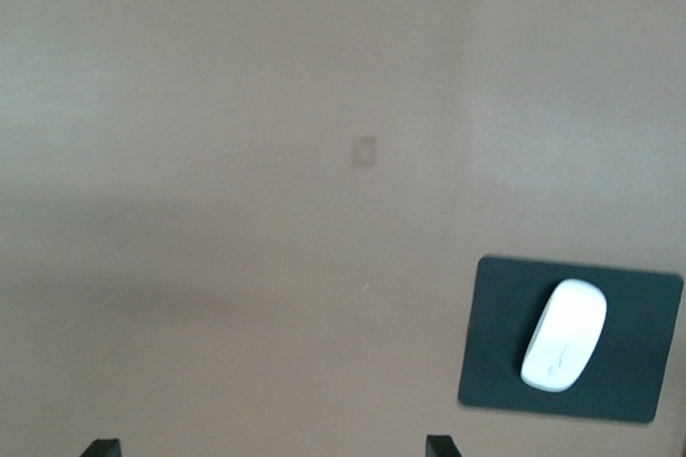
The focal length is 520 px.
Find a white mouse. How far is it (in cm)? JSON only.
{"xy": [567, 331], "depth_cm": 49.4}
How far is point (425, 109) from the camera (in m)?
0.48
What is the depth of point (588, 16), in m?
0.47
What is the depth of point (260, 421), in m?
0.54
